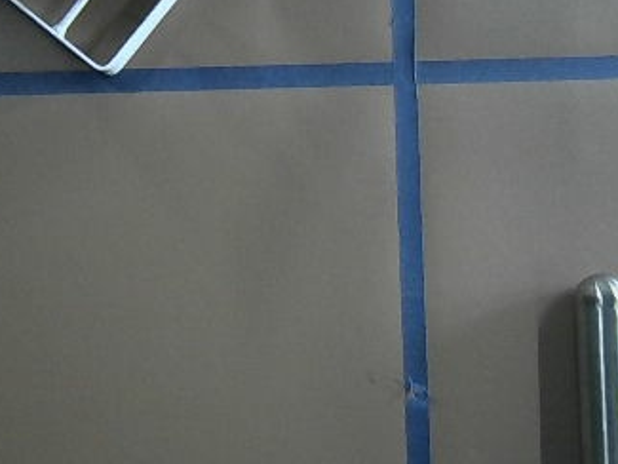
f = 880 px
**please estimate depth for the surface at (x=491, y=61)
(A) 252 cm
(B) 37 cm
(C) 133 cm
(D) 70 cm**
B

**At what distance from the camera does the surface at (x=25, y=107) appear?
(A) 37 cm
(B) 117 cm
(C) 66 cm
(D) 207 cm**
A

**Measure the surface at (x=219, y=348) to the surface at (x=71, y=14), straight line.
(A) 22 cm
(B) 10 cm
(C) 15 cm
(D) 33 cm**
C

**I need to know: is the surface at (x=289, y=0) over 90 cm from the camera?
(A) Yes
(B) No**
B

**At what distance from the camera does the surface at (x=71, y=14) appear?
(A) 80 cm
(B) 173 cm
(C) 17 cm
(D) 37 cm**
D

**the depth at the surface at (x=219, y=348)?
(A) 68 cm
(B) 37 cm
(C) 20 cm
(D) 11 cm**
B

